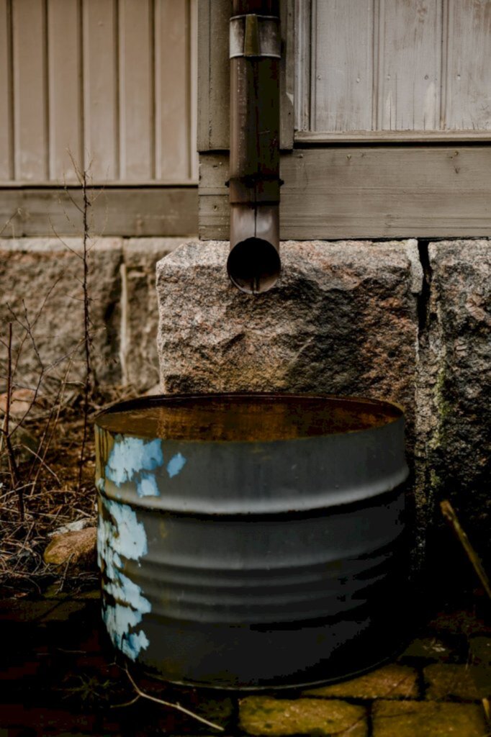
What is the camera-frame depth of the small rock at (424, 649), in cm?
248.0
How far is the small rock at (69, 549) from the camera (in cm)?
318.8
